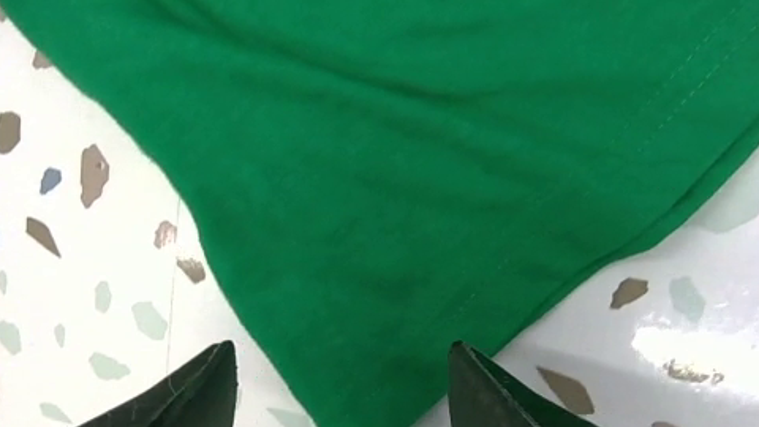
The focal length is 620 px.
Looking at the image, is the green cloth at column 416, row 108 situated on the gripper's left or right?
Right
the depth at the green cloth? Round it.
Approx. 16 centimetres
